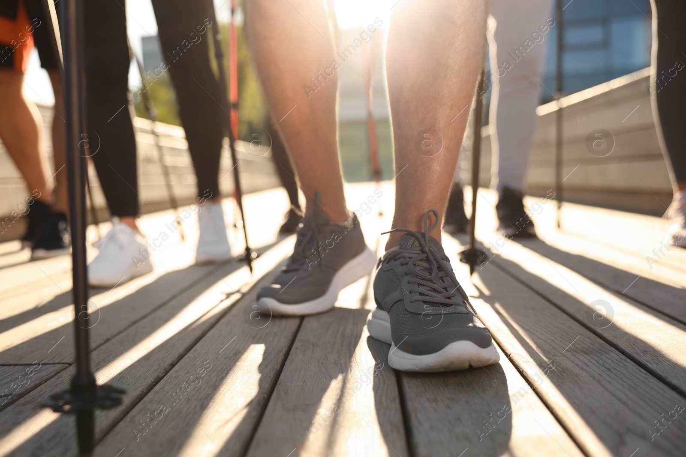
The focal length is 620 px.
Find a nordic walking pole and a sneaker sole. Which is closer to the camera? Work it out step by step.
Nordic walking pole: at (476, 159), depth ≈ 105.2 cm
Sneaker sole: at (434, 359), depth ≈ 65.3 cm
Comparison: 65.3 < 105.2
Closer to the camera: sneaker sole
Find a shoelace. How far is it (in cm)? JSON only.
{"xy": [429, 269], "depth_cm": 74.0}
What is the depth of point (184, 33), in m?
1.316
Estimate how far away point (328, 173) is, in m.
0.944
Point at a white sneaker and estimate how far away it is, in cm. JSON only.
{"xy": [119, 258], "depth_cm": 118.4}
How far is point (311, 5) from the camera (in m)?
0.909
